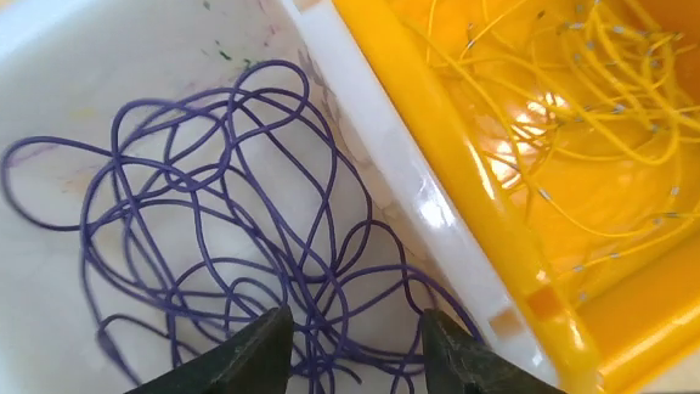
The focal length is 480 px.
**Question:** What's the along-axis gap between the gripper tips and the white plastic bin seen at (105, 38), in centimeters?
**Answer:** The white plastic bin seen at (105, 38): 4.4 cm.

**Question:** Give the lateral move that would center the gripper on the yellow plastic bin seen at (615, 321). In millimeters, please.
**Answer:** 87 mm to the right.

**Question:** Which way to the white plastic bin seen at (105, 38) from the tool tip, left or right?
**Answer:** Left, I think.

